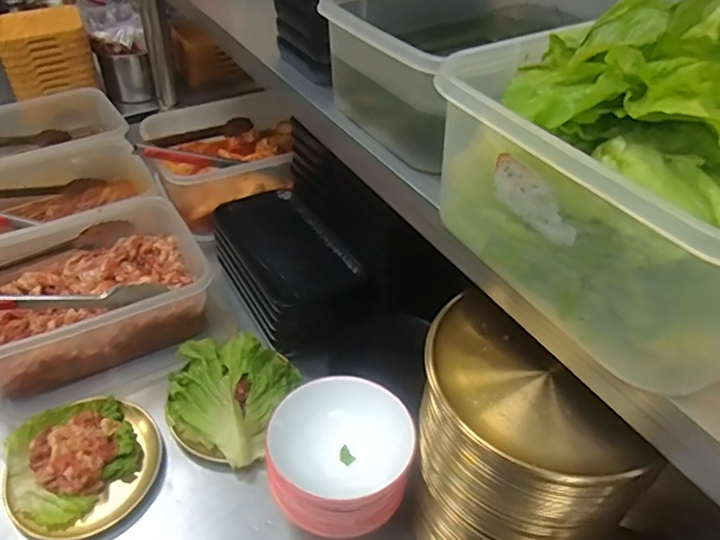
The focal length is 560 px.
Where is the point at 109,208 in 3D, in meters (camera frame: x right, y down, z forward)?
(-0.364, -0.089, 0.765)

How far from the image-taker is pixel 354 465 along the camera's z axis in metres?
0.539

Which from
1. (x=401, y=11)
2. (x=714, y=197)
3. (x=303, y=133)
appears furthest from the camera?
(x=303, y=133)

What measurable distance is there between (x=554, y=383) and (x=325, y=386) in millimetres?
226

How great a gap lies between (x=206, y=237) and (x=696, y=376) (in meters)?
0.714

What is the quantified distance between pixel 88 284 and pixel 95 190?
253 mm

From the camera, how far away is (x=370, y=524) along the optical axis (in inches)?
20.65

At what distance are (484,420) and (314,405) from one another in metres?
0.179

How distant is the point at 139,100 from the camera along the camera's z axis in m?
1.237

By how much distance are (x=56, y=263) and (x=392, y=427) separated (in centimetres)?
51.1

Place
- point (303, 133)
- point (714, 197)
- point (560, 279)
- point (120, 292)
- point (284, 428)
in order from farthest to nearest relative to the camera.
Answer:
point (303, 133), point (120, 292), point (284, 428), point (560, 279), point (714, 197)

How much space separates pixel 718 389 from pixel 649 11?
0.214 metres

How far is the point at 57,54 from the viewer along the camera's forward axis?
105.7cm

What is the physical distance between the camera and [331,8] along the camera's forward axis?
506mm

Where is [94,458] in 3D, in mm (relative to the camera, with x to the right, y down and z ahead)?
(-286, 204, 567)

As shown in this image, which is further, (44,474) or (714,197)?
(44,474)

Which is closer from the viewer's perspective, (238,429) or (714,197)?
(714,197)

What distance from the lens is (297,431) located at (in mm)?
529

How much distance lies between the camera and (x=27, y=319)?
26.41 inches

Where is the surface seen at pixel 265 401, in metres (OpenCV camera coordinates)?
(-0.111, 0.152, 0.635)

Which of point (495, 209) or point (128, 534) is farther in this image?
point (128, 534)

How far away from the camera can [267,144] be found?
0.995 meters

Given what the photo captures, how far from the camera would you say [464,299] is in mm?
454
